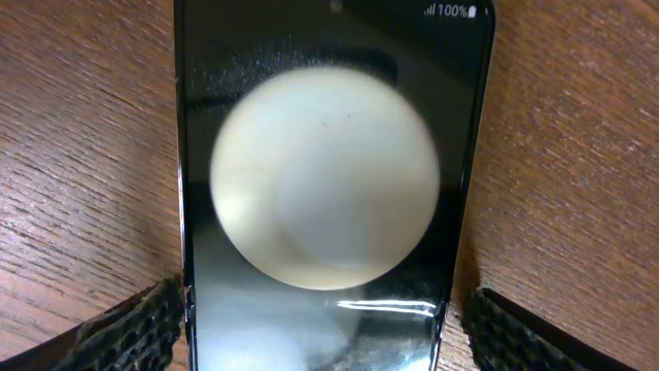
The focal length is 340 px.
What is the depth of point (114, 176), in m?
0.094
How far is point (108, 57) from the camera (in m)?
0.087
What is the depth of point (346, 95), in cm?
7.6
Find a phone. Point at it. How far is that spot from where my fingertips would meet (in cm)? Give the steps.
Where the fingertips would meet: pixel (327, 304), depth ~ 9.5 cm
Phone: pixel (264, 324), depth ~ 9.2 cm
Ahead = object depth - fingertip depth = 9.2 - 9.5 = -0.3 cm
Right of the fingertips ~ -1.7 cm
Down from the fingertips ~ 0.4 cm
Total distance = sqrt(ahead**2 + right**2 + down**2) = sqrt((-0.3)**2 + (-1.7)**2 + 0.4**2) = 1.8 cm
